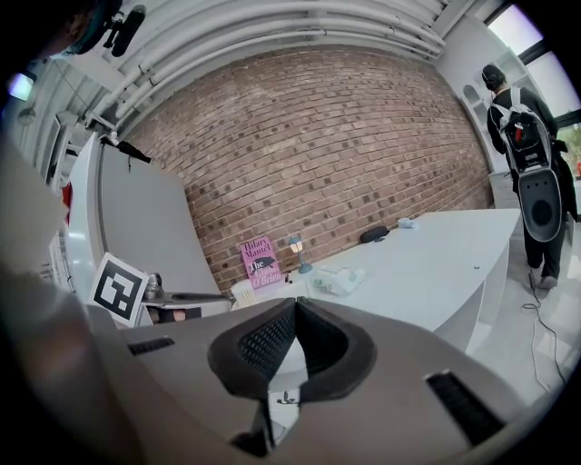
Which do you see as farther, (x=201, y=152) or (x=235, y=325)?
(x=201, y=152)

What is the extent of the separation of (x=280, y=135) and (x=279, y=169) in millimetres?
221

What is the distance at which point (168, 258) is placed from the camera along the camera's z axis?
1.416ft

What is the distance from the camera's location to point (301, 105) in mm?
708

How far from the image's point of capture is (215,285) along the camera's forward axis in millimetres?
677

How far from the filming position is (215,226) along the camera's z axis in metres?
0.741

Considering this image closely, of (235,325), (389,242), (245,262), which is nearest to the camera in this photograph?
(235,325)

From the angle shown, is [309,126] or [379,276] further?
[309,126]

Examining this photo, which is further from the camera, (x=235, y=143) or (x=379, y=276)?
(x=235, y=143)

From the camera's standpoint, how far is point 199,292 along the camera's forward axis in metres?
0.531

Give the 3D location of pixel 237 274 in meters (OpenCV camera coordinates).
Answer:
(-0.335, 0.260, 0.756)

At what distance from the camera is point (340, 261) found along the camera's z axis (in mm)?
623

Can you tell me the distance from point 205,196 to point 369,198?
97.7 cm

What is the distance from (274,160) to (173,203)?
0.586 meters

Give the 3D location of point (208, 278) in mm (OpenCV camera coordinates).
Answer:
(-459, 254, 643)

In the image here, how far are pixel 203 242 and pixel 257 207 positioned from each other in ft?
1.315

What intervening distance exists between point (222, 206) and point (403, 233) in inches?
39.13

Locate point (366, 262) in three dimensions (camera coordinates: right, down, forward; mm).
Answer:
(290, 125, 507)

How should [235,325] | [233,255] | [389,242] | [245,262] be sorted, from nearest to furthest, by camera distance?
[235,325] → [389,242] → [245,262] → [233,255]

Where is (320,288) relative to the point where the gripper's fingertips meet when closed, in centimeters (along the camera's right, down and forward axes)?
(9.3, 13.2, 31.1)

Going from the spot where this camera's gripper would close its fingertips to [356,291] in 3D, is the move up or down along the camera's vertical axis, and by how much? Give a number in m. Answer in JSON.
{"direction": "down", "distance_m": 0.124}

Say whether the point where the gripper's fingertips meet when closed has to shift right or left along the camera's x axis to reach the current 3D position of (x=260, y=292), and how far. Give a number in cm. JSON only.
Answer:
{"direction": "left", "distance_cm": 14.7}

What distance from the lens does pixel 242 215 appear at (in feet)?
2.428

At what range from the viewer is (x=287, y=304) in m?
0.092

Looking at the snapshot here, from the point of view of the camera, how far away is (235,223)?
74.2 cm

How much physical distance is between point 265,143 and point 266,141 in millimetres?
19

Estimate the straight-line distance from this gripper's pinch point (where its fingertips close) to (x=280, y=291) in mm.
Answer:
297
